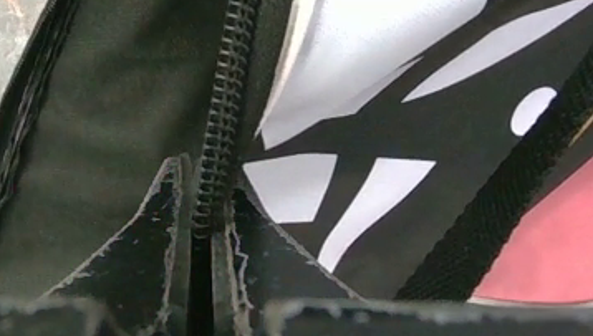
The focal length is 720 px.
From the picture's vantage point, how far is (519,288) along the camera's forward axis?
11.56 inches

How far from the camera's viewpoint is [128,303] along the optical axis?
7.6 centimetres

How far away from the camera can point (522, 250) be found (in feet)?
0.959

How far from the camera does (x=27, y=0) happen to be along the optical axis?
35.9 centimetres

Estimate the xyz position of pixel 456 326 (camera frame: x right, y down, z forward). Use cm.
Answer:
(0.7, 0.7, 3.6)

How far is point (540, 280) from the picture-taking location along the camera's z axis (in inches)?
11.45

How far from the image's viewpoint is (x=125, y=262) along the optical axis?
9.0cm

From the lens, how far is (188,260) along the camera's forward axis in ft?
0.304

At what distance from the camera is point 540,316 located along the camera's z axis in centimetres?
3.6

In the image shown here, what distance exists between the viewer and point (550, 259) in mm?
289
